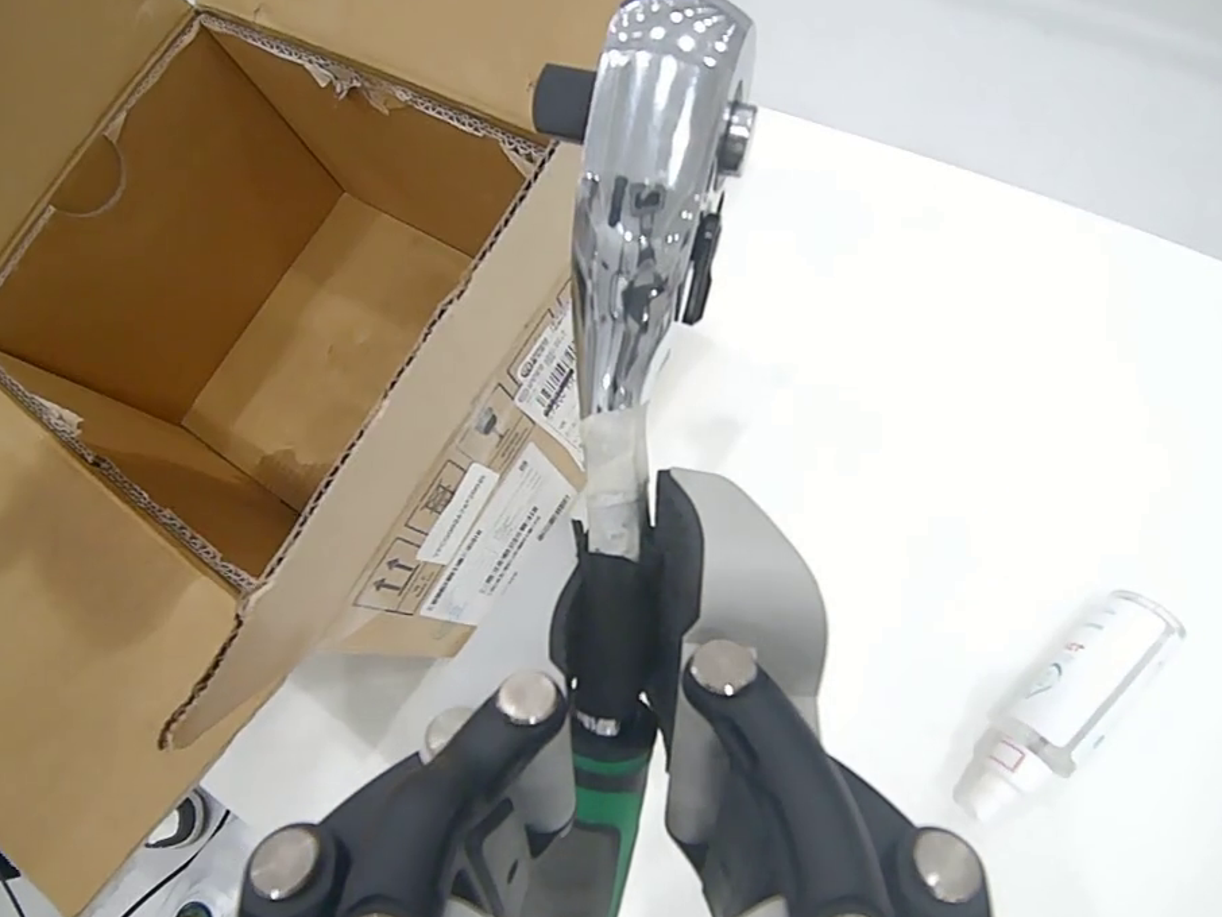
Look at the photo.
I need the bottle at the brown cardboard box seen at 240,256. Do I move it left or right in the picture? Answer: Left.
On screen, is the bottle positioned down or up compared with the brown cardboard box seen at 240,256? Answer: Down.
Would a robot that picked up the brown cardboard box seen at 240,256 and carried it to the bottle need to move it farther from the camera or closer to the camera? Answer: Closer.
